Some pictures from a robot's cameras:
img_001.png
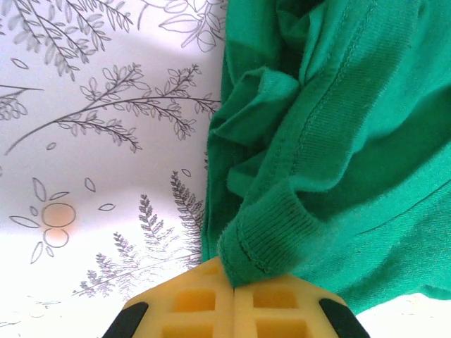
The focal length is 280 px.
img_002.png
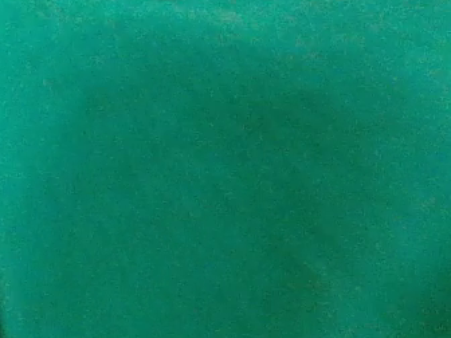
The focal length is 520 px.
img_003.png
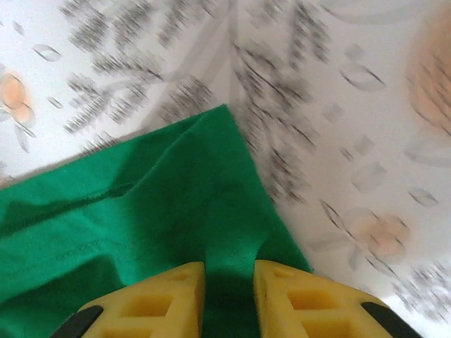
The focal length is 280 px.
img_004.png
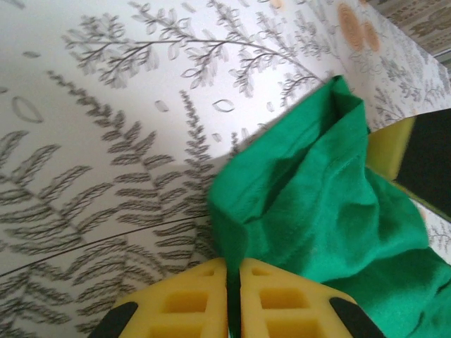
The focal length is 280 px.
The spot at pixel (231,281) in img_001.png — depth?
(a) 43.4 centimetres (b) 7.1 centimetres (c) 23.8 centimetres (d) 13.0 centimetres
(b)
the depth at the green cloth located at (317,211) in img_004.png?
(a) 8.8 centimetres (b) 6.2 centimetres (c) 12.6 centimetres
(c)
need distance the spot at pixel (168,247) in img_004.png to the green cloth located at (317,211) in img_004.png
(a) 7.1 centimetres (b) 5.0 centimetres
(a)
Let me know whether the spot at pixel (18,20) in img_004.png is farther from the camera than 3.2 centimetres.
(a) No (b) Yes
(b)
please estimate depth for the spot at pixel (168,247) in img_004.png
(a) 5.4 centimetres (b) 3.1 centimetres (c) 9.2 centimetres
(c)
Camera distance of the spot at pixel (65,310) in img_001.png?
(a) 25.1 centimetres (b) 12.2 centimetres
(b)
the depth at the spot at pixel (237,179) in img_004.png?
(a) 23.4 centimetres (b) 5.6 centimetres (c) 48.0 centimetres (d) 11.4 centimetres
(d)
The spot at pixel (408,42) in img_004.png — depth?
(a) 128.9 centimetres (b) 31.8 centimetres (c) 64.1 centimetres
(b)
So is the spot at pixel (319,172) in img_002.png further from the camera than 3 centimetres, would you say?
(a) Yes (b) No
(a)
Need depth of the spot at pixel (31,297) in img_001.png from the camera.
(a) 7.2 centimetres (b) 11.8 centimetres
(b)
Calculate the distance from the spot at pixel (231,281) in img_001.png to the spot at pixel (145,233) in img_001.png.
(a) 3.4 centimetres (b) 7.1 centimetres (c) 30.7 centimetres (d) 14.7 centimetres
(b)
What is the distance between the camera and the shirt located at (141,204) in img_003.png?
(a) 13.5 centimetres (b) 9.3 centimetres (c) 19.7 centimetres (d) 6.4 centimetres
(b)
